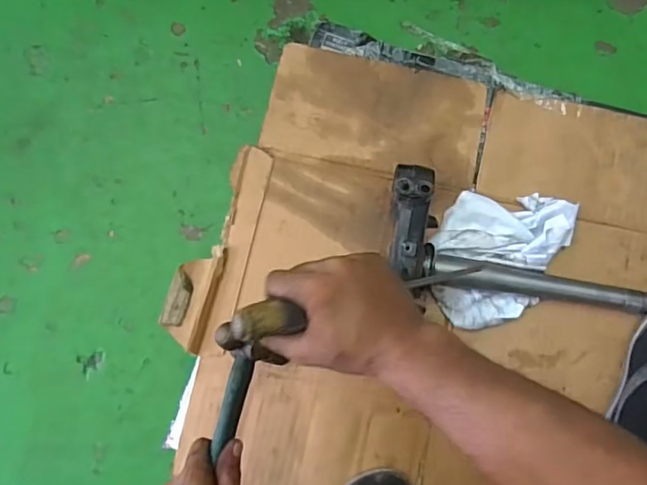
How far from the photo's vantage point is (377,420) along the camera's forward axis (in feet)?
1.954

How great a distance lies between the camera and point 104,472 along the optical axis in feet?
2.084

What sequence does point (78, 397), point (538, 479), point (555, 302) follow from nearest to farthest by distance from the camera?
1. point (538, 479)
2. point (555, 302)
3. point (78, 397)

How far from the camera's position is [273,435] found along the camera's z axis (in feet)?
1.987

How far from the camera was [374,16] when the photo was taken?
2.096ft

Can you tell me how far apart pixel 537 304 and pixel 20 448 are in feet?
1.923

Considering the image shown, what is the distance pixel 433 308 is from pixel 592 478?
1.022 feet

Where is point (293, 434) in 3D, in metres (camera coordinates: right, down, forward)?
(-0.027, 0.204, 0.604)

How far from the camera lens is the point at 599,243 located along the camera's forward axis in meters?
0.579

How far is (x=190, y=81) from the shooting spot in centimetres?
65.8

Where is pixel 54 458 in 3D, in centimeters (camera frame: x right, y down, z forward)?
(-28.2, 22.6, 64.1)

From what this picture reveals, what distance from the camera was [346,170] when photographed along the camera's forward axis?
615 millimetres

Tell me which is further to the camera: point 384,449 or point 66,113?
point 66,113

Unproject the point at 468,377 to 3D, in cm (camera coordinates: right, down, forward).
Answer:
(10.0, 9.0, 35.4)

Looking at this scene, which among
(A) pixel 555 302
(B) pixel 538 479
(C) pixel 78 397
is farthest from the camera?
(C) pixel 78 397

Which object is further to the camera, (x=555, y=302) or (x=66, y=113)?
(x=66, y=113)

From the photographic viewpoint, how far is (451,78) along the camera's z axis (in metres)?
0.606

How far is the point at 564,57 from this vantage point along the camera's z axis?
606 millimetres

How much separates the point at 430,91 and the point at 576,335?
333 millimetres

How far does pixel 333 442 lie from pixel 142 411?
0.212m

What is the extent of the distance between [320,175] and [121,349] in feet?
0.967

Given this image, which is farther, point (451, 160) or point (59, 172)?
point (59, 172)

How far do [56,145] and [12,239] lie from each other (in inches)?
4.71
